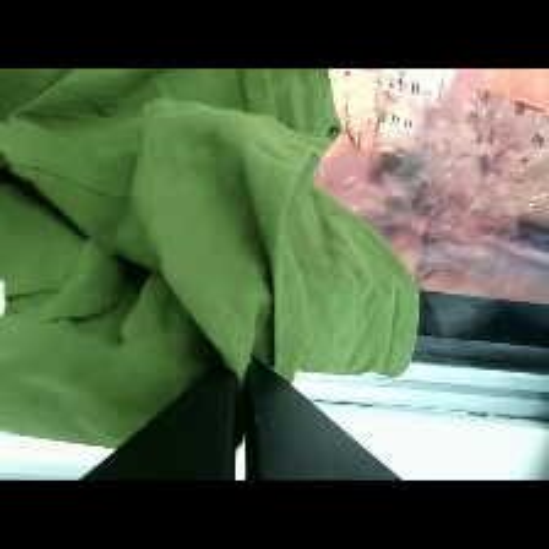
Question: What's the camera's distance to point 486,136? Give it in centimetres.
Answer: about 41.3 centimetres

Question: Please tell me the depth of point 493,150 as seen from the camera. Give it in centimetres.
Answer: about 41.6 centimetres

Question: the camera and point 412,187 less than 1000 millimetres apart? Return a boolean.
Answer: true

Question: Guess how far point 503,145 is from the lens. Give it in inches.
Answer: about 16.3 inches

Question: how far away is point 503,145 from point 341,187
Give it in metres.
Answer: about 0.123 metres

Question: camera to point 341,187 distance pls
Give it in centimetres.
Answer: about 41.4 centimetres

